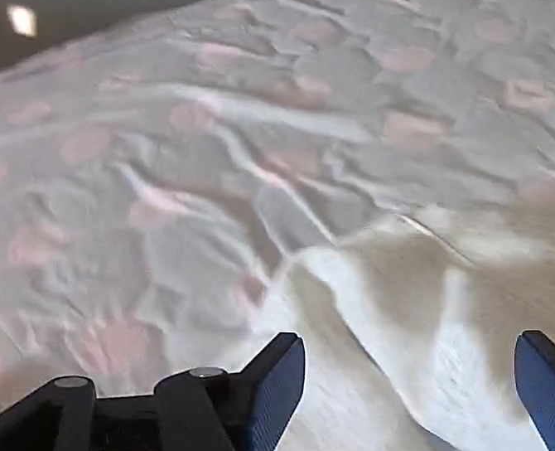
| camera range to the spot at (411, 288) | 401 millimeters. |
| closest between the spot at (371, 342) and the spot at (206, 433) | The spot at (206, 433). |
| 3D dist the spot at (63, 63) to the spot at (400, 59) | 557 millimeters. |
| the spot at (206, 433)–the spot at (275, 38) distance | 877 millimeters. |
